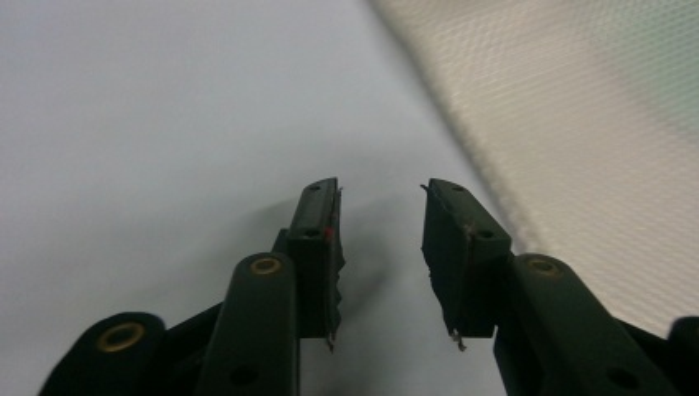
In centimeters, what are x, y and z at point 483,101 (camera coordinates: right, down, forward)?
(5.8, -4.2, 15.4)

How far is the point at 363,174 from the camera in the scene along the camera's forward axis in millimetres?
141

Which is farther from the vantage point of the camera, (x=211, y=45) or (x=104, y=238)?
(x=211, y=45)

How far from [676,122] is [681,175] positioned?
26 mm

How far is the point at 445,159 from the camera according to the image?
14.5cm

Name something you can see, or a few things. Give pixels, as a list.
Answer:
- mesh [577, 124]

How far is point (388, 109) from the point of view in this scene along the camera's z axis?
15.3 centimetres

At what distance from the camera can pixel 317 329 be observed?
3.12 inches

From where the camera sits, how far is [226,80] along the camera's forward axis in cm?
15.3

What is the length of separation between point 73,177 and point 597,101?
0.217 m

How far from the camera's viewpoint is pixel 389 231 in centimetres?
13.2

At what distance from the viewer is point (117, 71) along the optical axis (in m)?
0.149

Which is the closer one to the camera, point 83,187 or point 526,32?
point 83,187

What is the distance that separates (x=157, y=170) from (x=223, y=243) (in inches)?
1.54

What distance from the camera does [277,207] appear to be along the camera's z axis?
13.2 cm

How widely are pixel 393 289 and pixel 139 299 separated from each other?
84mm

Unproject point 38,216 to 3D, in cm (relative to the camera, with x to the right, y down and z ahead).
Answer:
(-10.8, 0.6, 12.3)

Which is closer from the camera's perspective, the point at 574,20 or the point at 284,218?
the point at 284,218
